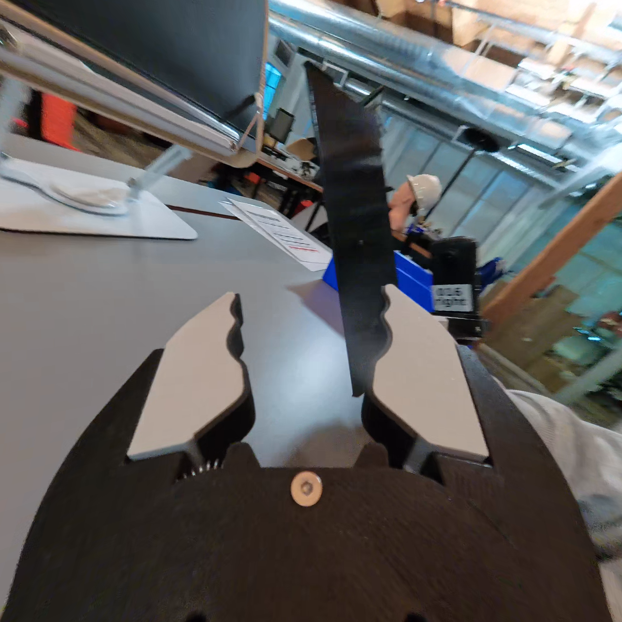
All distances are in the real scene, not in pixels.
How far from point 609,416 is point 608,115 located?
12.383ft

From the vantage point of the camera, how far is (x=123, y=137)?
11.193 feet

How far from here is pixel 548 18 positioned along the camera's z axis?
2966mm

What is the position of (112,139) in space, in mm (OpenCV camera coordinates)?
(-2375, -2057, 3123)

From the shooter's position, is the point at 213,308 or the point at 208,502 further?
the point at 213,308

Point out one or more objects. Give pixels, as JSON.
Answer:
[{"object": "printed sheet", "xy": [279, 235]}]

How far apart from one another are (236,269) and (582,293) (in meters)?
6.33

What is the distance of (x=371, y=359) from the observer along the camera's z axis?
0.17m

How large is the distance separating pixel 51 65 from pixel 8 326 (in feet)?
0.58

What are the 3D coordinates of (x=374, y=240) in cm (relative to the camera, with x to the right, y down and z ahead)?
(4.2, -4.6, 17.3)

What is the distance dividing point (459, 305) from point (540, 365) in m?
4.66

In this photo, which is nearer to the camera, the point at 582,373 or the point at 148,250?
the point at 148,250

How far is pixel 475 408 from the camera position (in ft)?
0.23

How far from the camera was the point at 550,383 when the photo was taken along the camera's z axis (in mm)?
3602

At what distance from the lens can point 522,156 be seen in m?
4.94

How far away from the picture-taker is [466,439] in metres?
0.06

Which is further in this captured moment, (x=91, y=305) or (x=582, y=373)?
(x=582, y=373)

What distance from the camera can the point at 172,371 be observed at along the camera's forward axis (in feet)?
0.26
